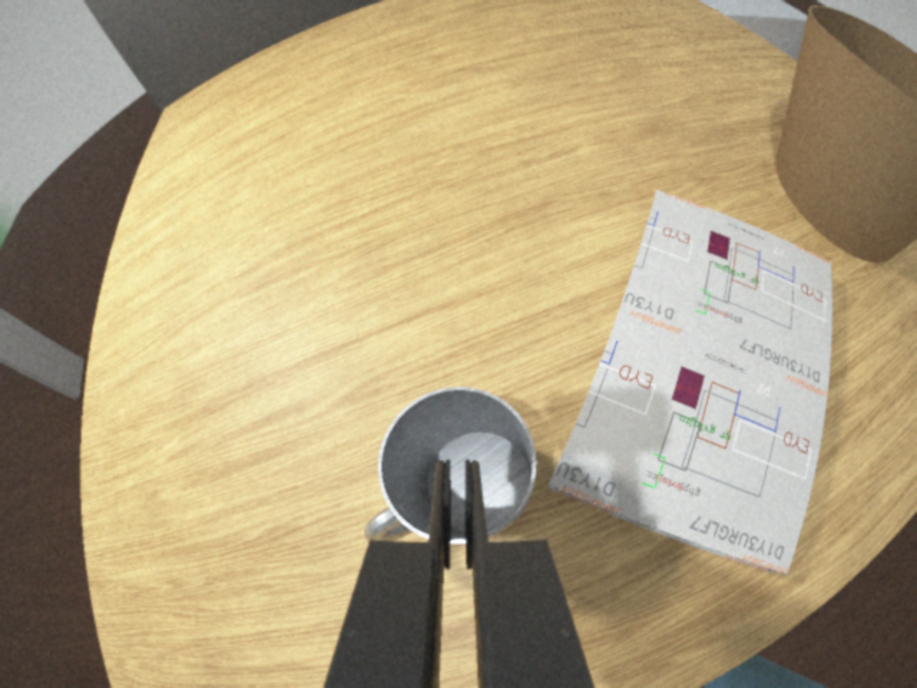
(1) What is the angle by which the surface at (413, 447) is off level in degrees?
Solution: 89
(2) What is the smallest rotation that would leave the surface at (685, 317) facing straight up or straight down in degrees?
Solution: 0
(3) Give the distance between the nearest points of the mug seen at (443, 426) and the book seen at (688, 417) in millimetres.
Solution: 8
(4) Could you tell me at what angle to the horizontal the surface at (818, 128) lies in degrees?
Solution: 83
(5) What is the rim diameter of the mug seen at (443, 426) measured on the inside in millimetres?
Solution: 68
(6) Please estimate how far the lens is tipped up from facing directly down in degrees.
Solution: 27
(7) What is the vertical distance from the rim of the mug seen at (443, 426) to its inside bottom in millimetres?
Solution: 82
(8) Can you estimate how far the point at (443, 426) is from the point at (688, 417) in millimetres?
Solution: 148
